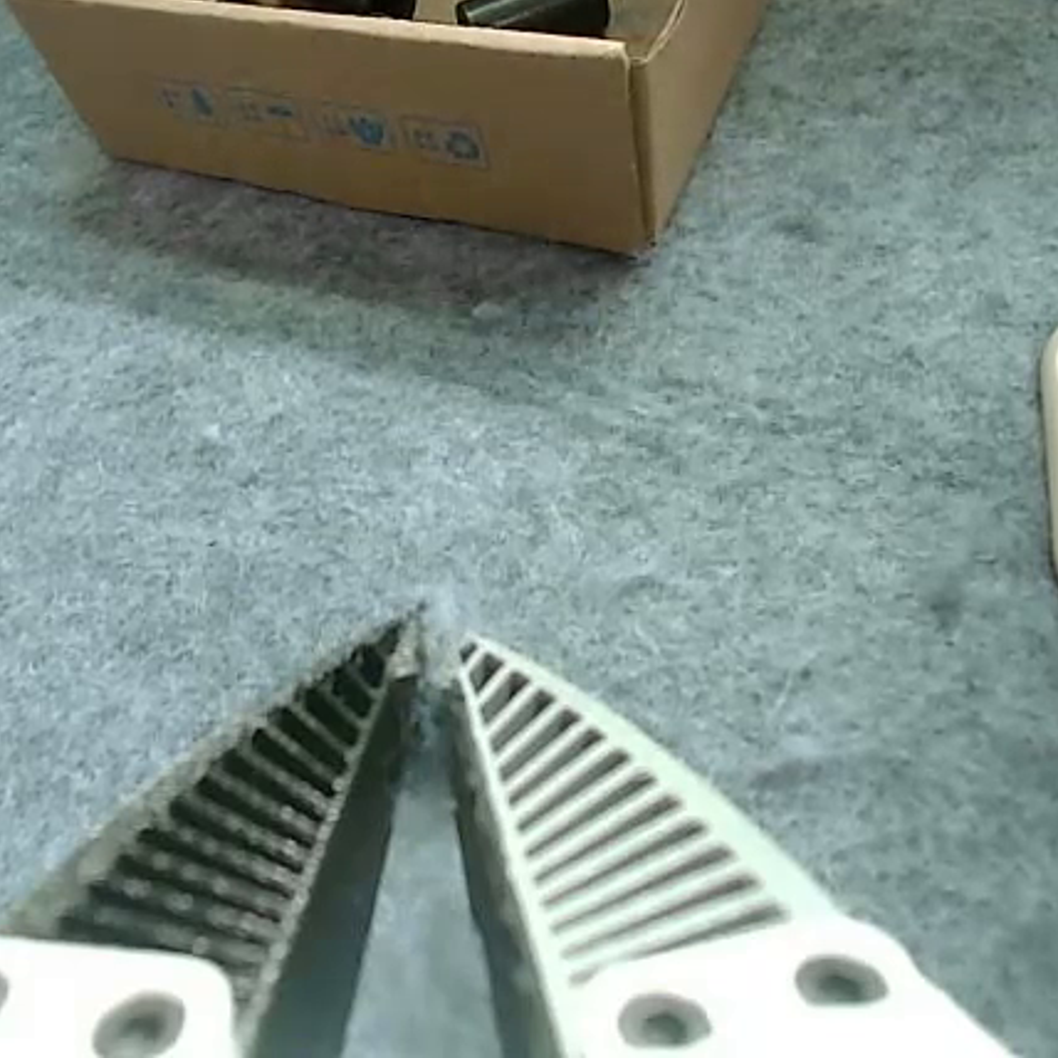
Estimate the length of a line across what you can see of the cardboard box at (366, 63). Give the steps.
Actual span ≈ 16.0 cm
Edge pixels: (45, 63), (737, 63)
Apparent span = 737 − 45 = 692 px
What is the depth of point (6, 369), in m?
0.257
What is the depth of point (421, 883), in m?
0.175
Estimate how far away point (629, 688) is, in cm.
18.6
